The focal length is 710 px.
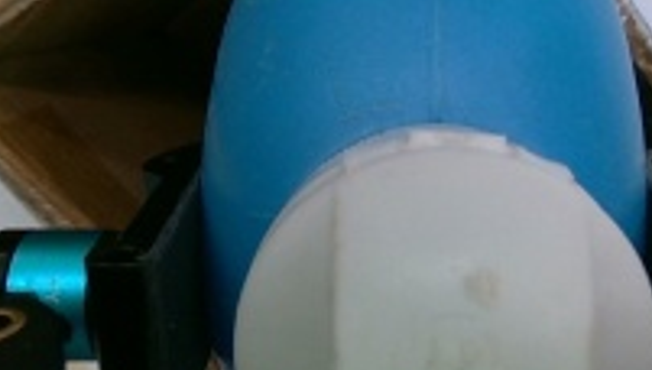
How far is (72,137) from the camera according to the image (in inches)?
5.49

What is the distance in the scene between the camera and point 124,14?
0.186 m

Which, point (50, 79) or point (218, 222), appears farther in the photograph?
point (50, 79)

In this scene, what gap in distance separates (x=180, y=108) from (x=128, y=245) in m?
0.136

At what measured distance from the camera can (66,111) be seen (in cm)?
14.5

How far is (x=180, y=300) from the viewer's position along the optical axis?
8.6cm

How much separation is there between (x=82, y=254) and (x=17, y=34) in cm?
5.9

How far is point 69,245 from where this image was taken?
8.4 cm

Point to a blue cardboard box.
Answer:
(50, 1)

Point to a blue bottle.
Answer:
(423, 98)

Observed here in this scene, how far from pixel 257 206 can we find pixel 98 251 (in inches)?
0.73

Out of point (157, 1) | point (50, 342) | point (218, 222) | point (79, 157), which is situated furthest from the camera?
point (157, 1)

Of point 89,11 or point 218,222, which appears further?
point 89,11

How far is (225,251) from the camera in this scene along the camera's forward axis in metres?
0.089

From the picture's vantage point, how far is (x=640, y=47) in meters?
0.094

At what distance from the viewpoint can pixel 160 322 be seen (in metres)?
0.080

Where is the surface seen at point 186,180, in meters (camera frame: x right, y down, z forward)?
(-0.019, -0.001, 0.097)

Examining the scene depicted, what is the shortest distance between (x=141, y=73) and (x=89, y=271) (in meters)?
0.135

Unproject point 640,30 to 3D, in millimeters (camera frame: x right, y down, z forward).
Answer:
(41, -20, 90)
